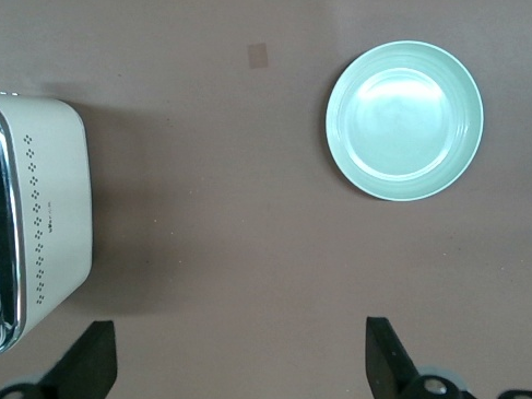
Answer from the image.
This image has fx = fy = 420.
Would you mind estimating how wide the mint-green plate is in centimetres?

I'd say 19.6 centimeters.

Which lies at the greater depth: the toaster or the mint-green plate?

The mint-green plate lies farther out.

